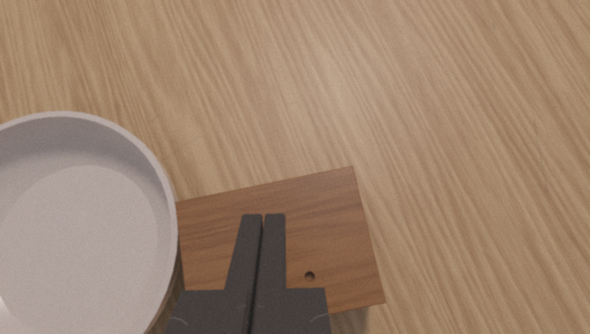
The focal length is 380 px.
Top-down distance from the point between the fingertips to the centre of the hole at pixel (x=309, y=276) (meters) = 0.026
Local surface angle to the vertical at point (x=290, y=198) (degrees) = 90
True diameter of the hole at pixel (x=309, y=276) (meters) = 0.005
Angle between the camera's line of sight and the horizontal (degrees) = 76
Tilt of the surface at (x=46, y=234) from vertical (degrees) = 90
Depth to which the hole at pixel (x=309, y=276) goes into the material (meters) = 0.005
